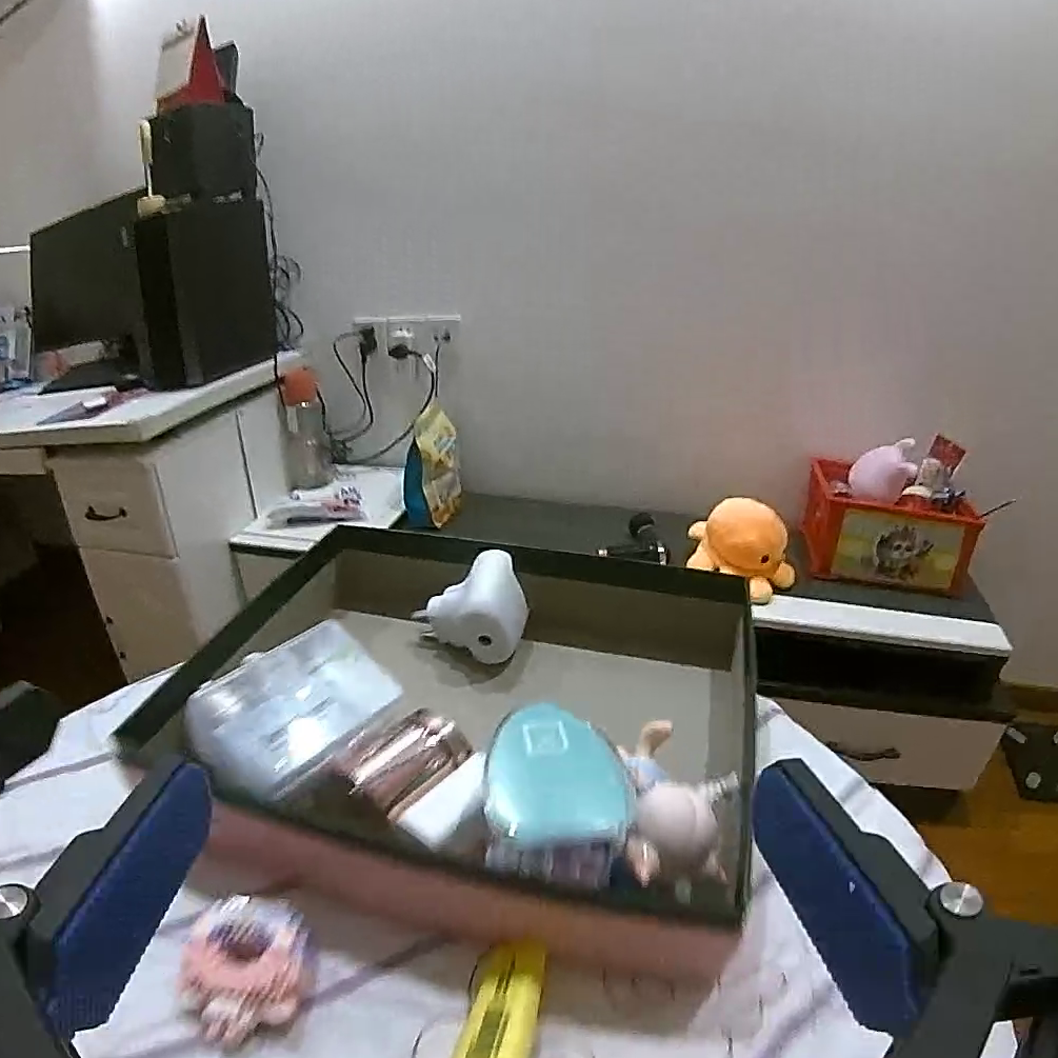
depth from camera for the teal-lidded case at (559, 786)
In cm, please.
About 22.2 cm.
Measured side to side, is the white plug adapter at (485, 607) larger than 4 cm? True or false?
true
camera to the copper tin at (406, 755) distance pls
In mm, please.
Looks like 271 mm.
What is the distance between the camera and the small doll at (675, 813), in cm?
22.4 cm, roughly.
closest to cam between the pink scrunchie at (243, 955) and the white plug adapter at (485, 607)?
The pink scrunchie is closer to the camera.
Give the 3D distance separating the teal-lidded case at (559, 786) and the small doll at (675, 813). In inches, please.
About 1.8 in, straight-line.
